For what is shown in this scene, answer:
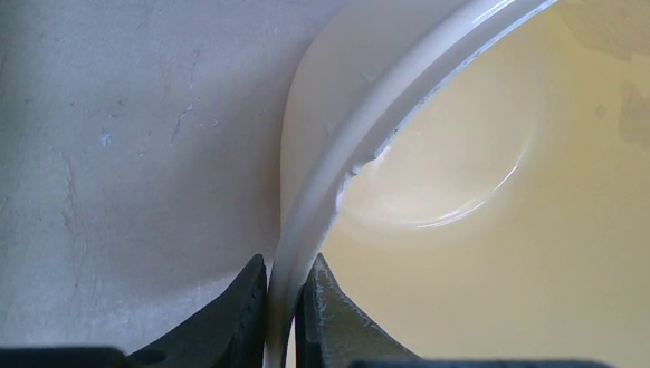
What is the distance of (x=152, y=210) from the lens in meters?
0.29

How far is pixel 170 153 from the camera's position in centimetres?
29.9

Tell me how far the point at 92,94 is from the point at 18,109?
3.8 centimetres

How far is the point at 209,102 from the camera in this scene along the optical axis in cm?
31.2

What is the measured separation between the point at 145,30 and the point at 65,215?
0.12 metres

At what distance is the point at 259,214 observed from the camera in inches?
13.48

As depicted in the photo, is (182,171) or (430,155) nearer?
(430,155)

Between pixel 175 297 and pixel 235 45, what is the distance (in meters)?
0.17

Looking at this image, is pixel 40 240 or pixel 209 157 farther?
pixel 209 157

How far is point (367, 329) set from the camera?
0.284 ft

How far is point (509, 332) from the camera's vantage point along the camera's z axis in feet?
0.71

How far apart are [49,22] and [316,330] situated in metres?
0.25

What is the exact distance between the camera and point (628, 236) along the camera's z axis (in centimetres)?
22.1

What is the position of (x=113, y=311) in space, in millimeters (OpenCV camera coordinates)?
(-127, 77, 284)

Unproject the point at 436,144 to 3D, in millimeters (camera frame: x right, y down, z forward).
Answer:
(61, -22, 267)

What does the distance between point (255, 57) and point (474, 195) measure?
173 mm

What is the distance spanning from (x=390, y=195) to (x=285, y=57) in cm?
14.3

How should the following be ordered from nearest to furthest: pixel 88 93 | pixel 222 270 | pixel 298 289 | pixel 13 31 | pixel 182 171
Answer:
pixel 298 289 < pixel 13 31 < pixel 88 93 < pixel 182 171 < pixel 222 270

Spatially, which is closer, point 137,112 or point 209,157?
point 137,112

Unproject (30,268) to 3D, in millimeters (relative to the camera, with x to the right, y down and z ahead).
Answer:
(-160, 46, 255)

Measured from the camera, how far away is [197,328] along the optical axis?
8.6 centimetres

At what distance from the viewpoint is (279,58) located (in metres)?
0.34

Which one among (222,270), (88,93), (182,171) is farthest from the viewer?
(222,270)
